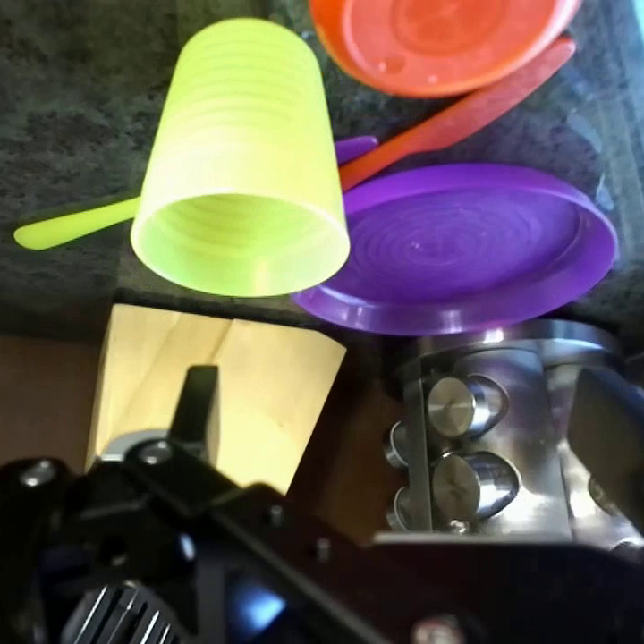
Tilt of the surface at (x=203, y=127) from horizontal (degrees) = 81
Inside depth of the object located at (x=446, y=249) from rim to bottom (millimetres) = 18
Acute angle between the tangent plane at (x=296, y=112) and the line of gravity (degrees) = 8
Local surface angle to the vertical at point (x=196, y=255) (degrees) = 25
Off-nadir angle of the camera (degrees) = 67
